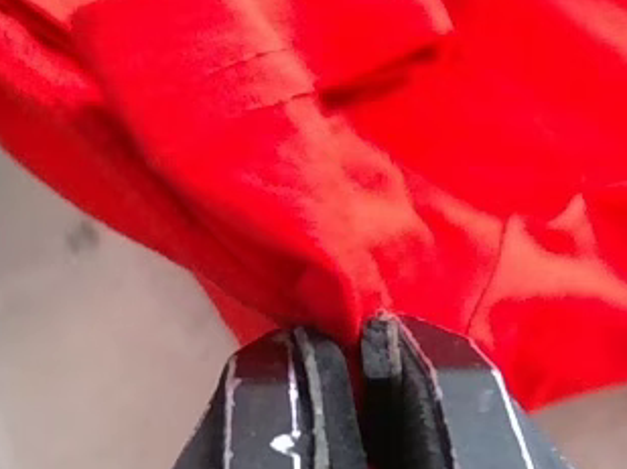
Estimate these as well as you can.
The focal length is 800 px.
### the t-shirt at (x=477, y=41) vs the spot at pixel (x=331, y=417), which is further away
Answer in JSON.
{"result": "t-shirt at (x=477, y=41)"}

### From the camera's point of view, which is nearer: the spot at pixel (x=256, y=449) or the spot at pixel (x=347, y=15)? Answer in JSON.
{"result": "spot at pixel (x=256, y=449)"}

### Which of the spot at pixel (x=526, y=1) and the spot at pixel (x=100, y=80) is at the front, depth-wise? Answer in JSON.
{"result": "spot at pixel (x=100, y=80)"}

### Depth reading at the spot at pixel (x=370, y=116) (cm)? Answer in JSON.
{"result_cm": 14.9}

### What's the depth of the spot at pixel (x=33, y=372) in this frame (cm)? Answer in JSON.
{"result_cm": 16.6}

